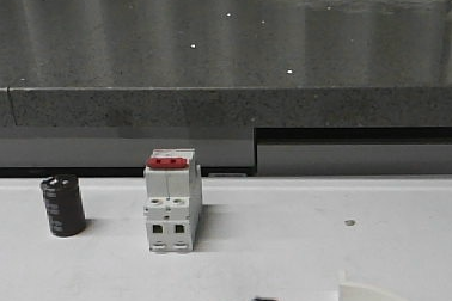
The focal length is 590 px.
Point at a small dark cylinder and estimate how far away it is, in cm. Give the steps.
Pixel: (62, 201)
Opposite edges: (57, 175), (70, 235)
Apparent size = √((70 - 57)² + (235 - 175)²) = 61 px
Physical size ≈ 5.2 cm
Distance from the camera = focal length · physical size / apparent size = 590 · 5.2 / 61 = 50.3 cm
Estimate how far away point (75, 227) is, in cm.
50.1
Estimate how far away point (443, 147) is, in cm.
56.8
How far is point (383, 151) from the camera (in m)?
0.574
